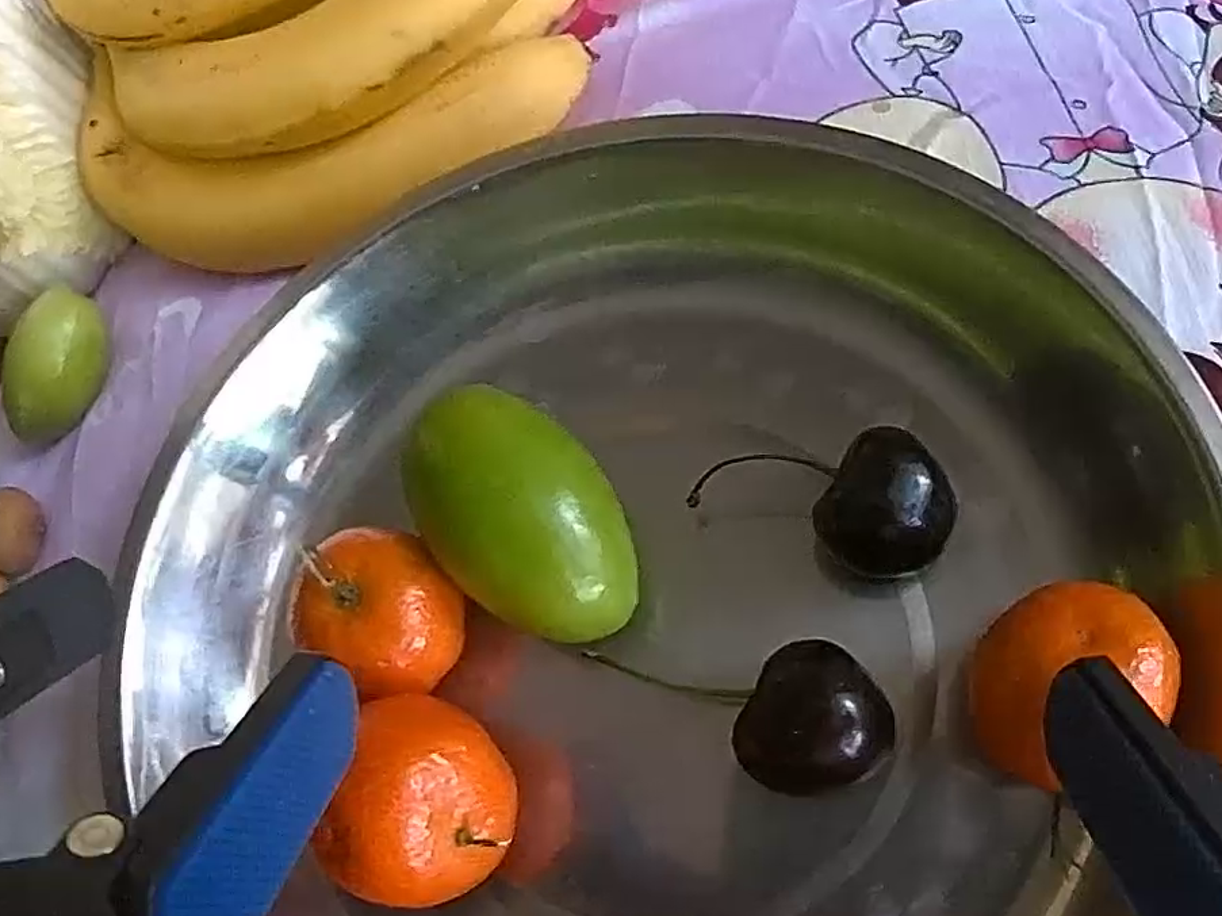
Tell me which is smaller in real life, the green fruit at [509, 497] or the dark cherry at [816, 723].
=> dark cherry
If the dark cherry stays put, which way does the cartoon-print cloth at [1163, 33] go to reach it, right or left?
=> left
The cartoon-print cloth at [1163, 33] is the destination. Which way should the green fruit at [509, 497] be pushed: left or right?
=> right
